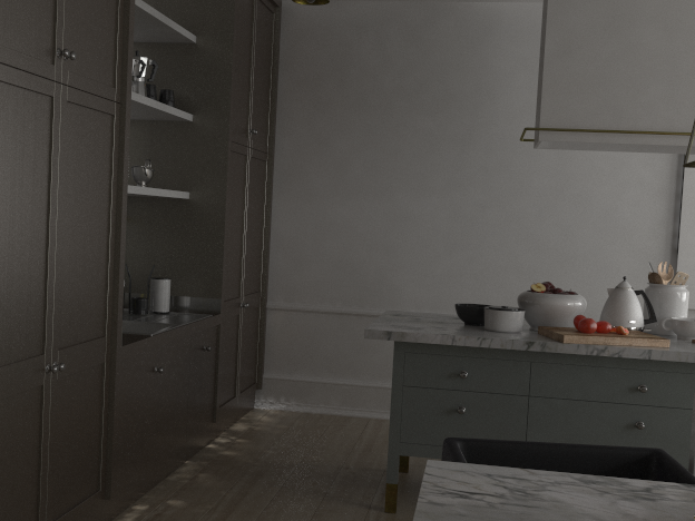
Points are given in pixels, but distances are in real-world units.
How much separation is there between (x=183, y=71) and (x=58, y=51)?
6.32ft

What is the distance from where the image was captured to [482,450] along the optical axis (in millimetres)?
2514

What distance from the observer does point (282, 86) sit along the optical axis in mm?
5728

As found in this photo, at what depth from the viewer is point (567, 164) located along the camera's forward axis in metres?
5.53

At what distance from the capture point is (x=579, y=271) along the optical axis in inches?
218

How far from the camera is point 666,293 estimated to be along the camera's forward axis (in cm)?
411

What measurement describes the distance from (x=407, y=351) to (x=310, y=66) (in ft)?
7.98

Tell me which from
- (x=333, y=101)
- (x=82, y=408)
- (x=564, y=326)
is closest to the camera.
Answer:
(x=82, y=408)

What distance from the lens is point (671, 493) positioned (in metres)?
2.14

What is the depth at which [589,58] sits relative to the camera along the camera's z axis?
13.0 feet

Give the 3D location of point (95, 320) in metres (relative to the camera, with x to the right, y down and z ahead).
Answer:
(-0.84, 0.20, 3.24)

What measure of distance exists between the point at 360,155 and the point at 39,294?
122 inches

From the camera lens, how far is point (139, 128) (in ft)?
15.6

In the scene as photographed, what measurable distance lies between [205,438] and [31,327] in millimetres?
2087

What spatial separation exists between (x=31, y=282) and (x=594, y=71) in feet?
7.71

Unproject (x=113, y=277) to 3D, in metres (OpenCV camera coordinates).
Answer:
(-0.81, 0.06, 3.36)

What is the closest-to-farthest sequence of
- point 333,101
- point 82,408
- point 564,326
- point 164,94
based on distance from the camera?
point 82,408 < point 564,326 < point 164,94 < point 333,101

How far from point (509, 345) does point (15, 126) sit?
1.94 meters

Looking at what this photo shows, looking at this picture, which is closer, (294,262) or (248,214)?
(248,214)

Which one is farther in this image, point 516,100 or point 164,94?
point 516,100

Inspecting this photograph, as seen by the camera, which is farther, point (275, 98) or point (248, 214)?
point (275, 98)

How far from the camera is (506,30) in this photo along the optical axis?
555 cm

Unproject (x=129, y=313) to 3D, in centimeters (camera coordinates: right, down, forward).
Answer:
(-99, 24, 445)
